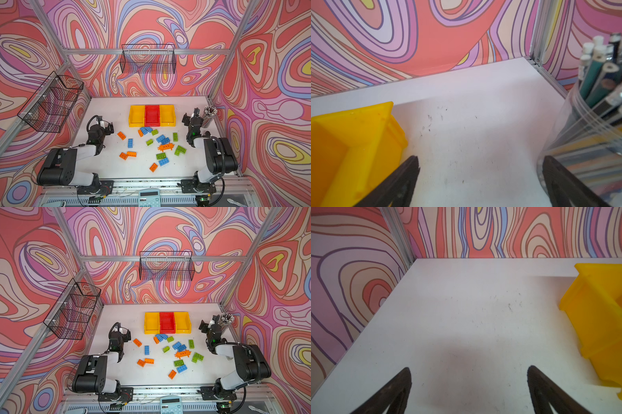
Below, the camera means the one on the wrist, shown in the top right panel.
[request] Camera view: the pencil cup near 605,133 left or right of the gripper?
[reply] Right.
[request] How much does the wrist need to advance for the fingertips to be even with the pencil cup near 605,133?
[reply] 0.8 cm.
